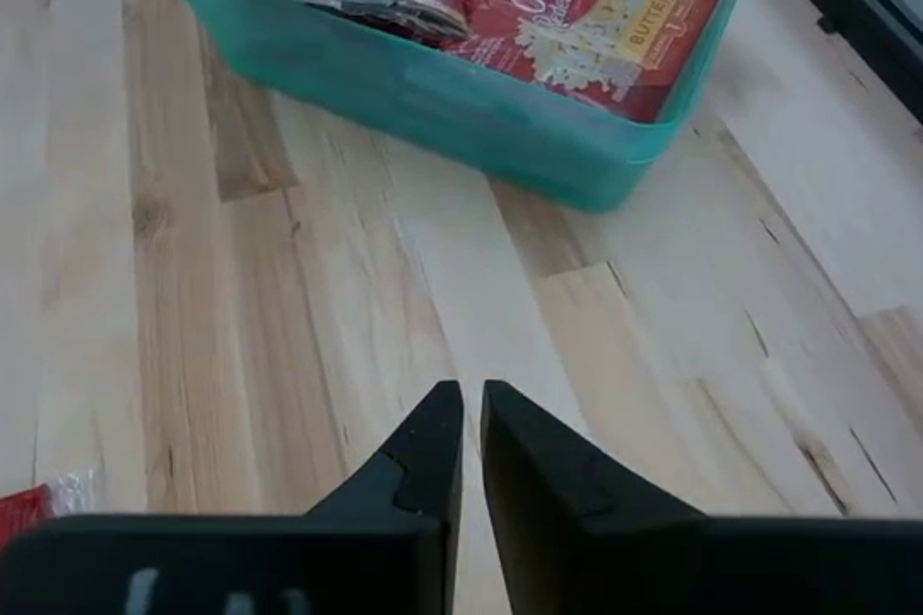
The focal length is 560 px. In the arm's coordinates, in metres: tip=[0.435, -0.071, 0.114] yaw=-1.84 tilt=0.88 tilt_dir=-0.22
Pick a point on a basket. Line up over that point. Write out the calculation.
Basket: at (552, 154)
Going straight down, the gripper lands at: (463, 515)
Offset right in the picture ≈ 0.043 m
Offset up in the picture ≈ 0.145 m
Picture right, in the arm's axes = (cos(yaw), sin(yaw)) = (cos(-1.84), sin(-1.84)) = (-0.266, -0.964)
Picture up, in the arm's axes = (-sin(yaw), cos(yaw)) = (0.964, -0.266)
Move = offset right × picture right + offset up × picture up = 0.043 × (-0.266, -0.964) + 0.145 × (0.964, -0.266) = (0.128, -0.080) m
Goal = tip + move = (0.435, -0.071) + (0.128, -0.080) = (0.563, -0.151) m
Length of the move = √(0.128² + (-0.080)²) = 0.151 m
Lined up already (within 0.02 m)? 0.151 ≥ 0.02, so no
